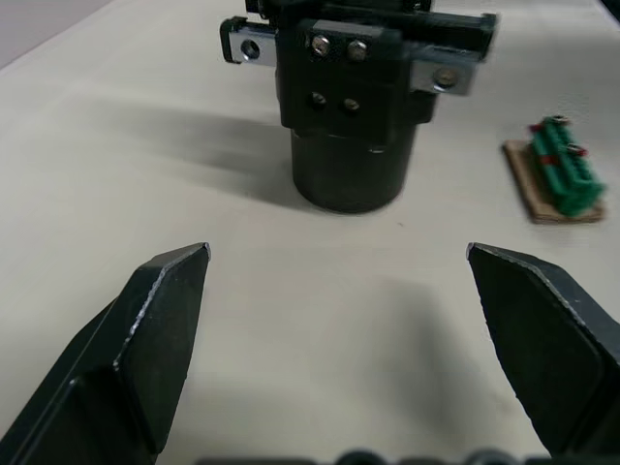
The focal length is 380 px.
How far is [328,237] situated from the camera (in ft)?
0.45

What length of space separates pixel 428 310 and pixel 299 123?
0.223 feet

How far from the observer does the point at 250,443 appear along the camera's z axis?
0.09 metres

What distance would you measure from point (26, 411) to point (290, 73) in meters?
0.09

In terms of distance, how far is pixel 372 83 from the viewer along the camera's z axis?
3.92 inches

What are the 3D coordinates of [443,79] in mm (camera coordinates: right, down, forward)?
(37, -41, 102)

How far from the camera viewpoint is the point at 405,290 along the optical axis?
4.66 inches

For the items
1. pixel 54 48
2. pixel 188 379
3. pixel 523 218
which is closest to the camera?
pixel 188 379

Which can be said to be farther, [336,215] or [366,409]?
[336,215]

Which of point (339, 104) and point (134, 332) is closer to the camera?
point (134, 332)

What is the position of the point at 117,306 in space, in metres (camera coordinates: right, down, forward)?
(-0.034, 0.014, 0.066)

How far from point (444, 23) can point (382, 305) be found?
0.09 m

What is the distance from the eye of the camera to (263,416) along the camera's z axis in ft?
0.30

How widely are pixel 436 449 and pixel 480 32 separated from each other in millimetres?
113

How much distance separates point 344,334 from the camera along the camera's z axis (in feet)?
0.36

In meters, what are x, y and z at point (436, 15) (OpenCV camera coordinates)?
(0.039, -0.066, 0.115)

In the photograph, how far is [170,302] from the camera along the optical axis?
75 millimetres

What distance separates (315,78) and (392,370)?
0.08m

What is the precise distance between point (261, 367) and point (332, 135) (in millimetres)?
69

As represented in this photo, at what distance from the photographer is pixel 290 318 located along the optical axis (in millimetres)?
112

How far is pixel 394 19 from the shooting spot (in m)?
0.12

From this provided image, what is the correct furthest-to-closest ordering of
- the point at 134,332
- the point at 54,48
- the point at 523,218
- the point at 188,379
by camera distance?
the point at 54,48
the point at 523,218
the point at 188,379
the point at 134,332

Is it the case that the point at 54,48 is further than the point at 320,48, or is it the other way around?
the point at 54,48
